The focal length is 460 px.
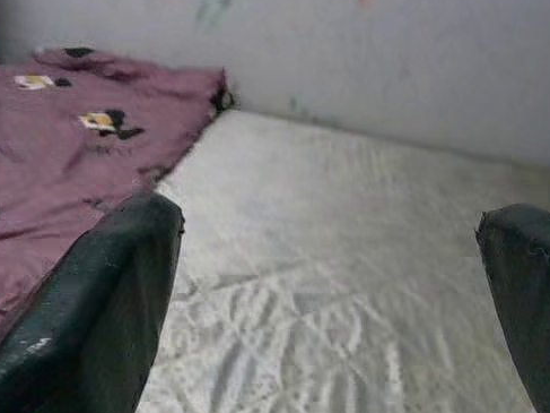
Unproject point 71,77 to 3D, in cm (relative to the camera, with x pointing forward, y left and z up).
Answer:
(132.8, 56.9, 36.2)

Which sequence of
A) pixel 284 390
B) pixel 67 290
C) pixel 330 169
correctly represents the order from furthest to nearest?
pixel 330 169 → pixel 284 390 → pixel 67 290

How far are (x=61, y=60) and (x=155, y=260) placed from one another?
1.481 m

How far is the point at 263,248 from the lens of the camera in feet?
2.545

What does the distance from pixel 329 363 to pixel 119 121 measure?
0.803m

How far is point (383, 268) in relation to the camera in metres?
0.775

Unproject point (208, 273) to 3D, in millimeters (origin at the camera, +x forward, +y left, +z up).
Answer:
(697, 98, -98)

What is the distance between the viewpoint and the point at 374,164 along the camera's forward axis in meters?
1.185

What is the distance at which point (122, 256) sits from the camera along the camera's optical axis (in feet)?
0.233

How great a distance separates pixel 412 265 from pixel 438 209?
0.838ft

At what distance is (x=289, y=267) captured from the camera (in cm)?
74.0

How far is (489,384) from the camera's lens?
581 mm

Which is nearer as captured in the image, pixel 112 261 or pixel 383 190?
pixel 112 261

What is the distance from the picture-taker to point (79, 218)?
74.1 centimetres

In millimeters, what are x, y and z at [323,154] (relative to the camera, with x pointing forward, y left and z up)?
(1189, -126, 133)

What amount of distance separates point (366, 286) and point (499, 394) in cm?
23.2

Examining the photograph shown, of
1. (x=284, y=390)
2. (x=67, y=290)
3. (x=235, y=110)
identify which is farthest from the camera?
(x=235, y=110)

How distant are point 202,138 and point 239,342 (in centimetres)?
68.0

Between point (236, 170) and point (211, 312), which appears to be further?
point (236, 170)

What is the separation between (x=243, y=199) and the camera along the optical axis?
2.997 feet

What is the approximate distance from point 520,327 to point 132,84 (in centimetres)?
138.4

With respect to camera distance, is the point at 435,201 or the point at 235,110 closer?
the point at 435,201

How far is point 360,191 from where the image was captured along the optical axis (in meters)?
1.026
